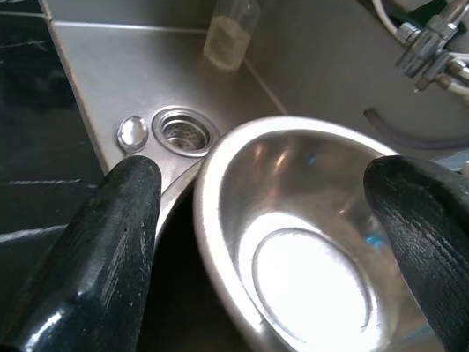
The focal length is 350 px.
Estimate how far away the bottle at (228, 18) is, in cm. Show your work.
Real span ≈ 7.3 cm
Endpoints: (214, 14), (254, 26)
Apparent span = √((254 - 214)² + (26 - 14)²) = 42 px
Depth = focal length × real span / apparent span = 350 × 7.3 / 42 = 60.8 cm
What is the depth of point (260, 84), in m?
0.67
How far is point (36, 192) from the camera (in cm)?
14.6
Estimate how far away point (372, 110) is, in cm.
51.2
